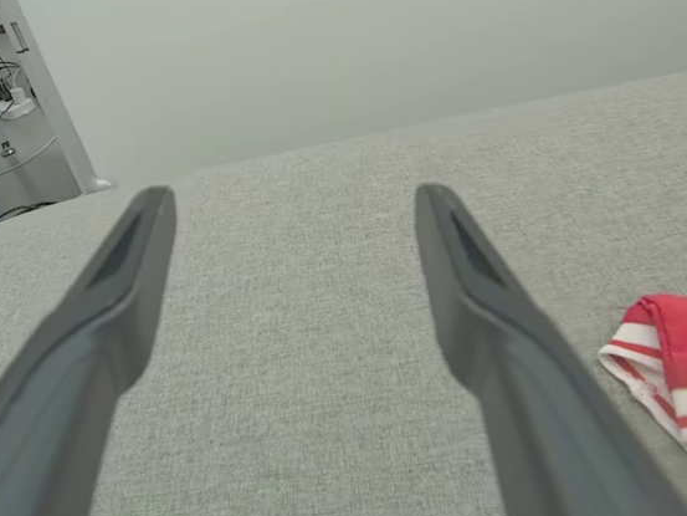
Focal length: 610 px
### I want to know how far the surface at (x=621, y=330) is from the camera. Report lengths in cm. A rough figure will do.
about 25 cm

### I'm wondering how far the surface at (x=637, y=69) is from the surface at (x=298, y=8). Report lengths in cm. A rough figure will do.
about 37 cm

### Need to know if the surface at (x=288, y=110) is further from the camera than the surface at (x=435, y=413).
yep

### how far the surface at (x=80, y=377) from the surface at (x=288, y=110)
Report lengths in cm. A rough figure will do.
about 64 cm

